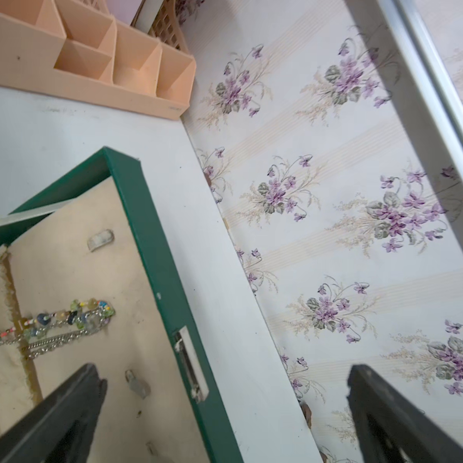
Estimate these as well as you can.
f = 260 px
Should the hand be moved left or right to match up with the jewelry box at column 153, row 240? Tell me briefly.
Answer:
The jewelry box at column 153, row 240? left.
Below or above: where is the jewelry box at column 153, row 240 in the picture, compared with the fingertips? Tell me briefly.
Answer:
In the picture, the jewelry box at column 153, row 240 is above the fingertips.
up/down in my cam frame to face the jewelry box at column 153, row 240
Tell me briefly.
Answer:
It's up.
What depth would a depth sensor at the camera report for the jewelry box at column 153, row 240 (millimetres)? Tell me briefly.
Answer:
I'd say 144 millimetres.
